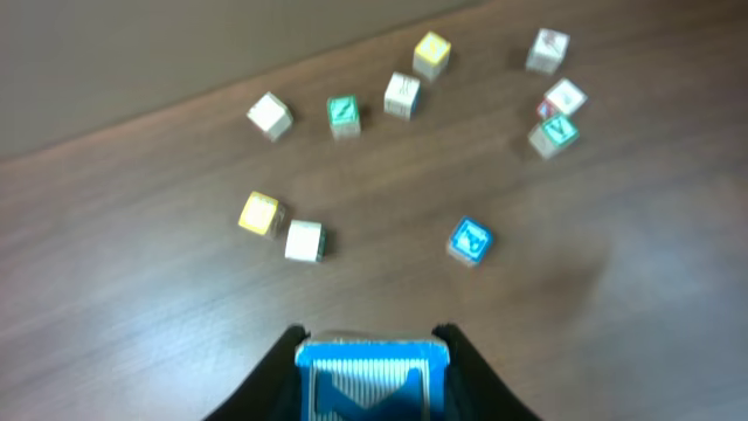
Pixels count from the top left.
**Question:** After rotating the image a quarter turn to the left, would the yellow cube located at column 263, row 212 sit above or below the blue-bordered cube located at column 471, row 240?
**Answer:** below

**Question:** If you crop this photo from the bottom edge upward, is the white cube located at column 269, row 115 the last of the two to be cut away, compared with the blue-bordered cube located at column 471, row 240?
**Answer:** yes

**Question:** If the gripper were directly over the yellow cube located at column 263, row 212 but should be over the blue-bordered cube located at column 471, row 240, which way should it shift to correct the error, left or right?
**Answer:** right

